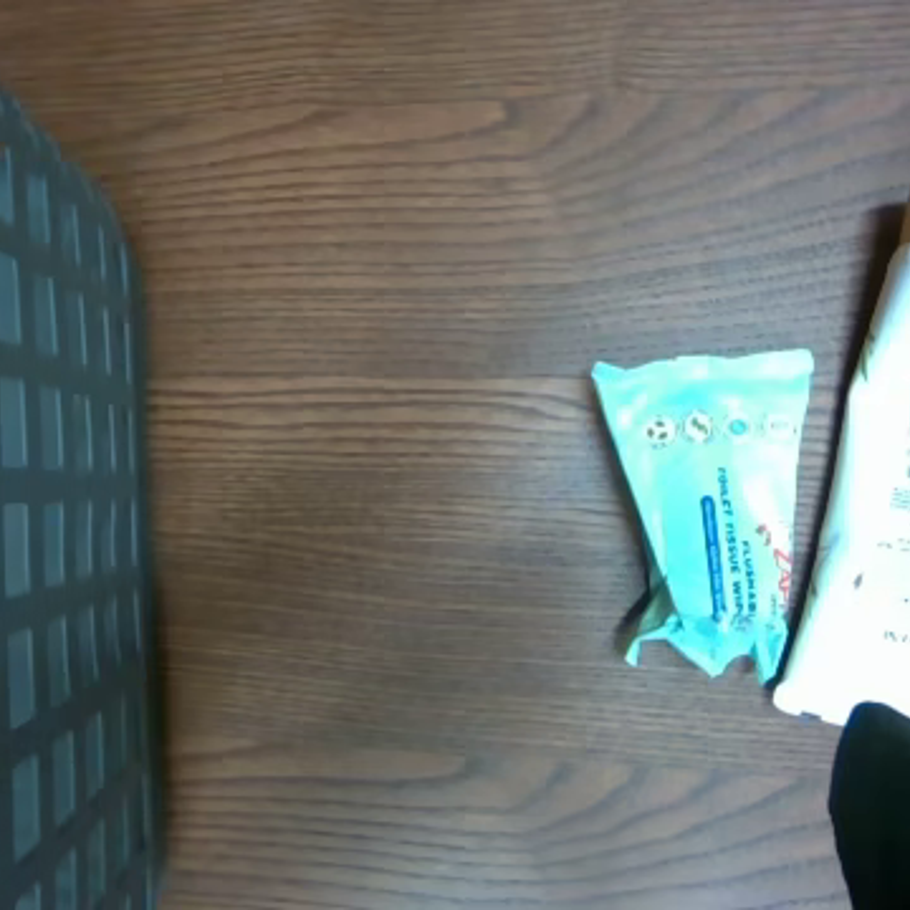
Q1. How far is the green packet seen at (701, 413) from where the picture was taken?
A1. 12.4 in

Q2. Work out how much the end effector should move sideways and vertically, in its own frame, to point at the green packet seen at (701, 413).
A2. right: 4.8 in / down: 2.0 in

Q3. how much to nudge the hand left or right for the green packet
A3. right: 4.8 in

